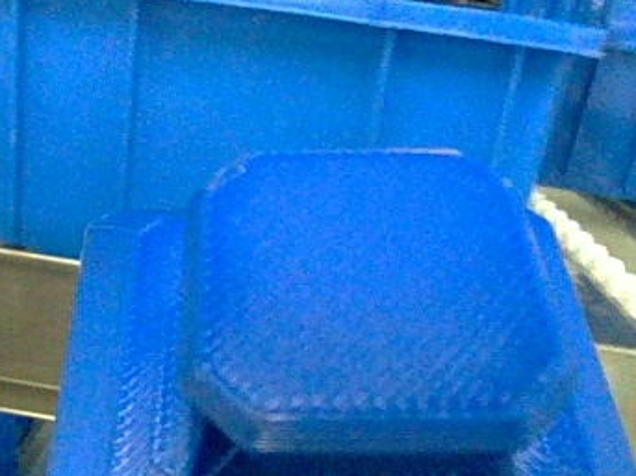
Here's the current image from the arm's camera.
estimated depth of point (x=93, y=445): 6.1 cm
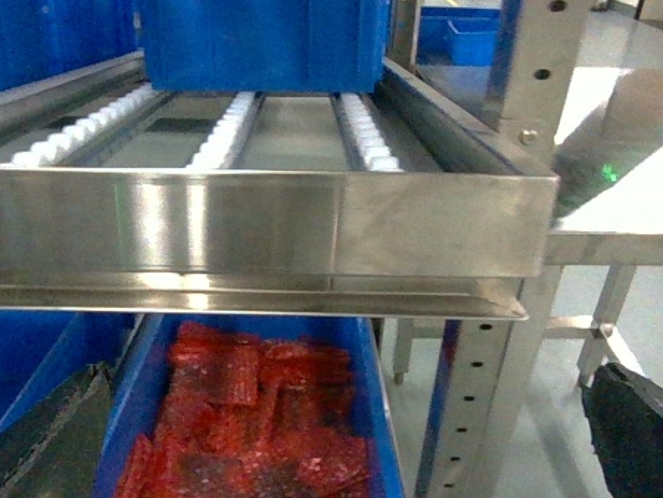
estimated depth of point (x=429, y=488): 71.9 cm
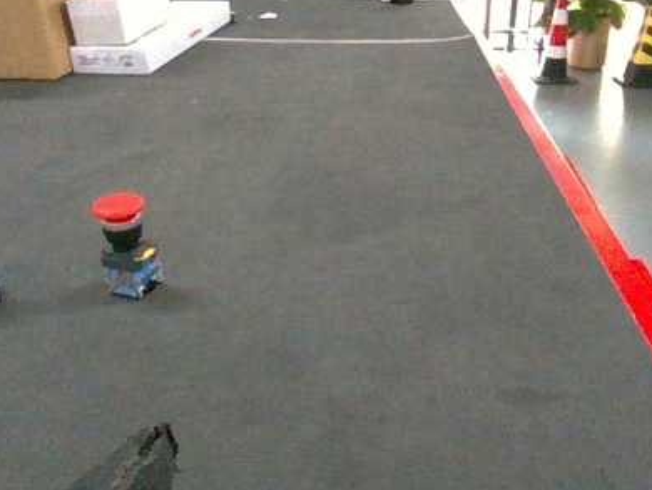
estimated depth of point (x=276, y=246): 63.2 cm
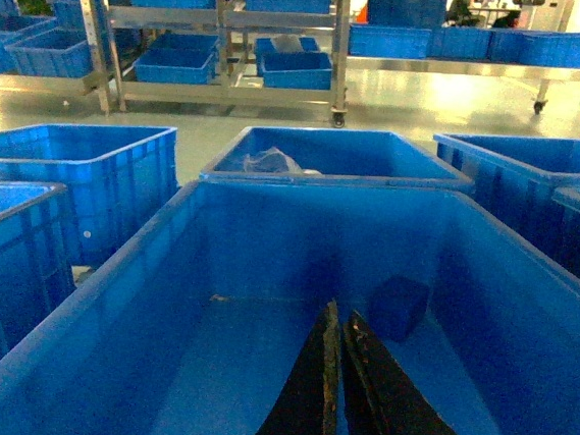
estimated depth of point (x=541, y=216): 51.8 cm
